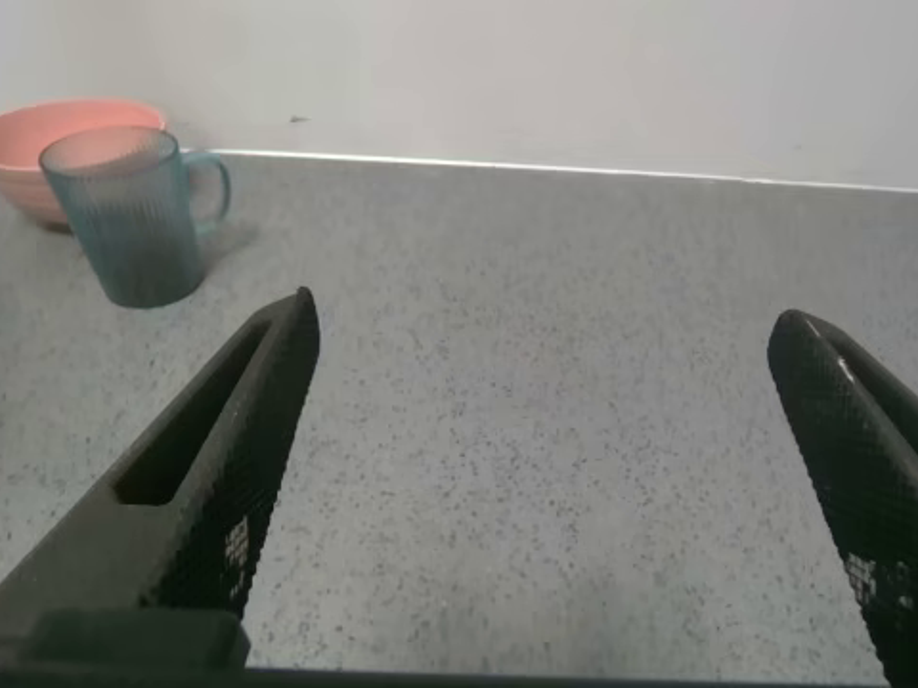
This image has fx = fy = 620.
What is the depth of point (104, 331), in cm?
43.9
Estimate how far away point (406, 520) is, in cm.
33.9
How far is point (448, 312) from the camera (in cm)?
48.3
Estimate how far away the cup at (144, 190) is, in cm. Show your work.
True size ≈ 12.7 cm
Opposite edges: (113, 127), (194, 290)
Apparent size = √((194 − 113)² + (290 − 127)²) = 182 px
Depth = focal length × true size / apparent size = 620 × 12.7 / 182 = 43.3 cm
